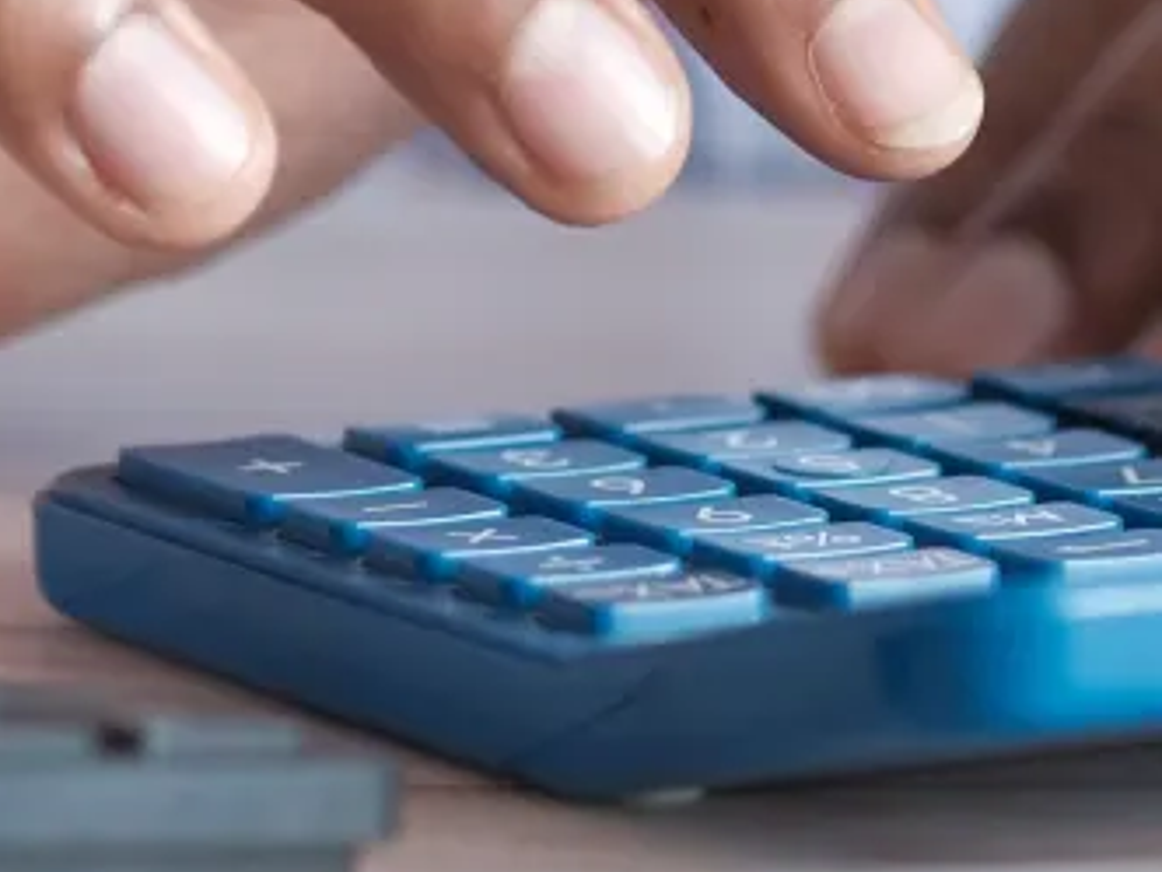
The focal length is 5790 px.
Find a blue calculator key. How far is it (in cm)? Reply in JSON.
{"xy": [260, 474], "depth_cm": 44.1}
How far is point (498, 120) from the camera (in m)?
0.42
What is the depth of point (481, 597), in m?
0.41
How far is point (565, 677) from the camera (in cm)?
39.1
